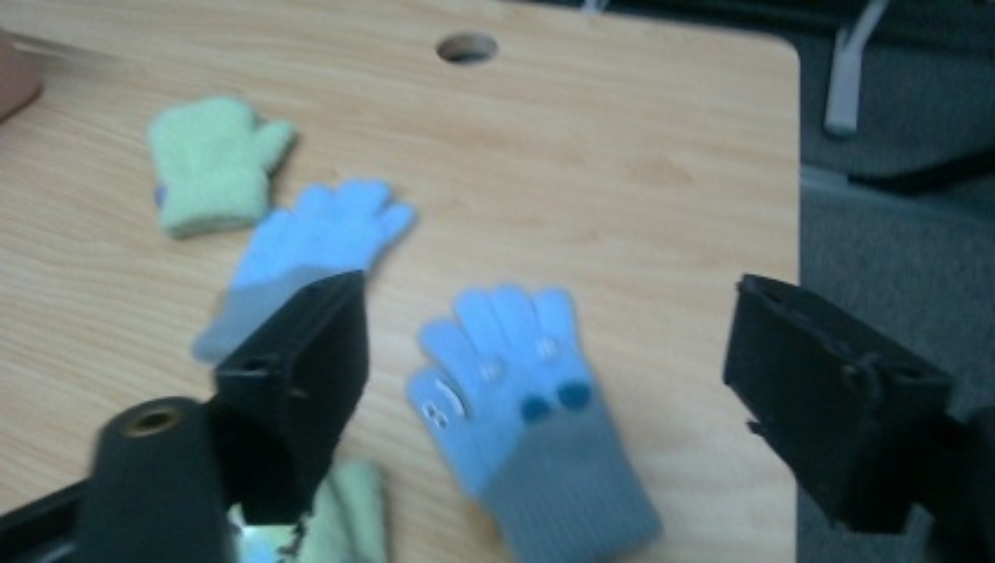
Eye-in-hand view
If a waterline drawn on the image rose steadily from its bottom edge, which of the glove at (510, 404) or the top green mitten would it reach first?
the glove

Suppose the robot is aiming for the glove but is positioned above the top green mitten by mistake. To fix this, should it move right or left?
right

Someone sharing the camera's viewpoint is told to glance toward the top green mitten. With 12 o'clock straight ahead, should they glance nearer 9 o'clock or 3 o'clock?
9 o'clock

